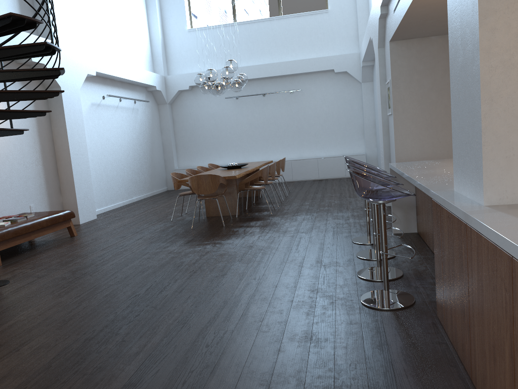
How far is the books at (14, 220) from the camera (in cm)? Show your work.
Opposite edges: (2, 220), (27, 219)
True size ≈ 34.7 cm
Size in pixels = √((27 − 2)² + (220 − 219)²) = 25 px
Focal length ≈ 450 px
Distance = focal length × true size ÷ size in pixels = 450 × 34.7 ÷ 25 = 624.6 cm
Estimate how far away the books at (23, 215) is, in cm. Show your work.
Opposite edges: (16, 215), (35, 216)
True size ≈ 26.7 cm
Size in pixels = √((35 − 16)² + (216 − 215)²) = 19 px
Distance = focal length × true size ÷ size in pixels = 450 × 26.7 ÷ 19 = 632.4 cm
